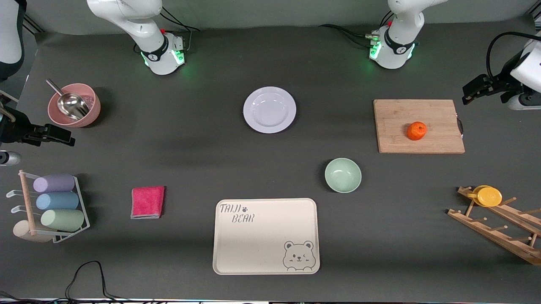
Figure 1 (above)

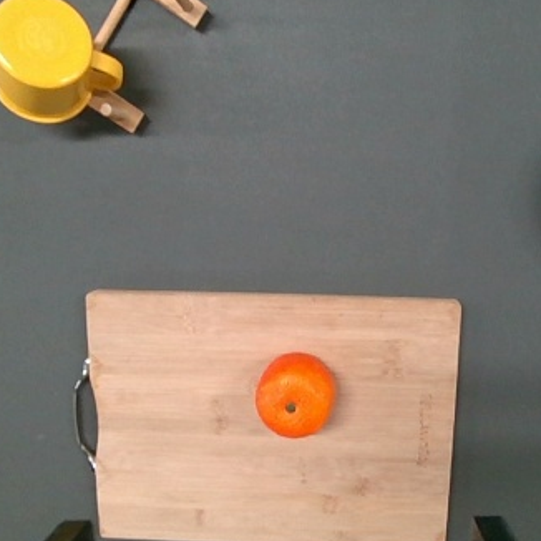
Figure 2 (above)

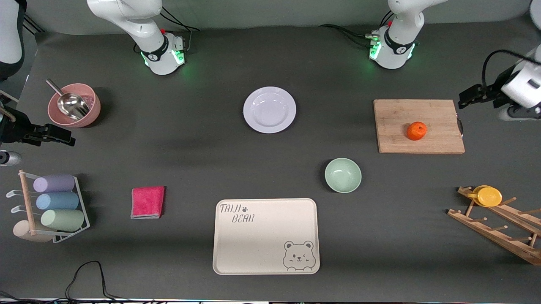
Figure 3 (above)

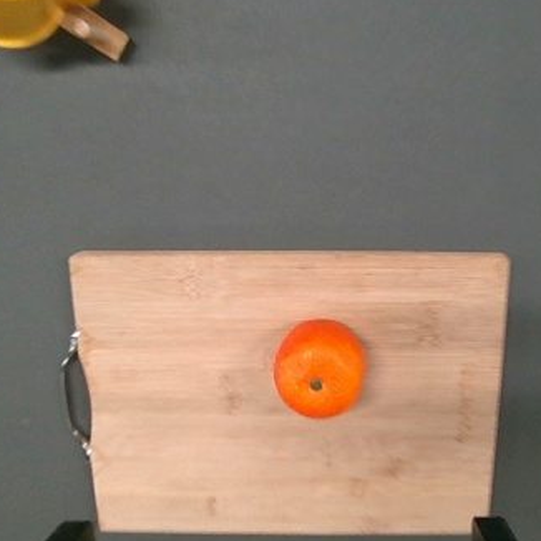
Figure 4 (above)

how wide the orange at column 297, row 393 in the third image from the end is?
Best guess: 6.7cm.
